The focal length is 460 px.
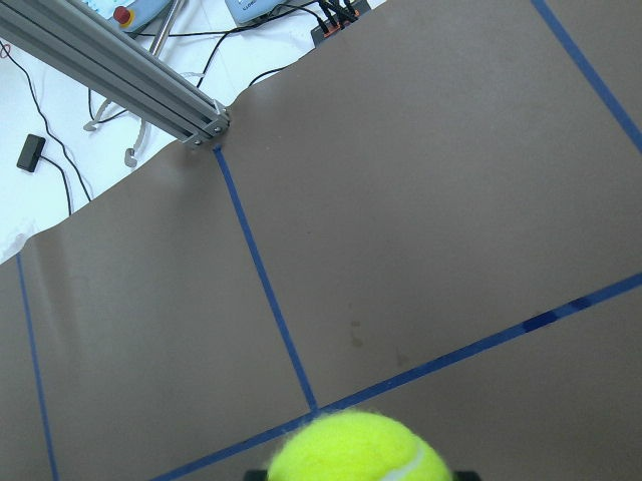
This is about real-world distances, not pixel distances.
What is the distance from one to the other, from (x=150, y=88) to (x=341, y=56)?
0.227m

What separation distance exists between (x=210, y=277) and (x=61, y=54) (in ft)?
0.960

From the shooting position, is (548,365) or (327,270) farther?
(327,270)

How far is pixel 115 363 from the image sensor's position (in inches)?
25.28

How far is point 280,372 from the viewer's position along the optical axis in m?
0.530

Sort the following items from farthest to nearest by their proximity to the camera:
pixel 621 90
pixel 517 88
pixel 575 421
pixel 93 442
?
1. pixel 93 442
2. pixel 517 88
3. pixel 621 90
4. pixel 575 421

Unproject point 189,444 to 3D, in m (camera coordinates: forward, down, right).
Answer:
(0.570, 0.254, -0.163)

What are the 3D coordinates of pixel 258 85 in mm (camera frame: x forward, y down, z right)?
(610, -202, -83)

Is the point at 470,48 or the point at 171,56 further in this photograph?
the point at 171,56

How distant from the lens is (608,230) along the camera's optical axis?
0.415 m

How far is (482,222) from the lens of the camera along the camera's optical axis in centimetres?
46.4

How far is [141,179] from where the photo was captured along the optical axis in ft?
2.199

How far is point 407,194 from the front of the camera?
0.501 metres

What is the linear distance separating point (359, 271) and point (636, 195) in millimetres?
269

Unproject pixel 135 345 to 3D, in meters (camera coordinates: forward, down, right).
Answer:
(0.632, 0.146, -0.253)

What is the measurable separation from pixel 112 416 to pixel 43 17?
0.493m

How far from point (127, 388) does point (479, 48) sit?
0.607 metres

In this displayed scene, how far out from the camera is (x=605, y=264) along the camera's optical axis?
1.352 ft

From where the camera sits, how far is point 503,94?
0.476 m

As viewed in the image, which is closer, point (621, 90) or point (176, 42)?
point (621, 90)

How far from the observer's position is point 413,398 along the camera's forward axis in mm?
463

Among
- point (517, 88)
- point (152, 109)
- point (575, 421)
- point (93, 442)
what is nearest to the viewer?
point (575, 421)

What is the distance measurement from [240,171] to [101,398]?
0.372 m
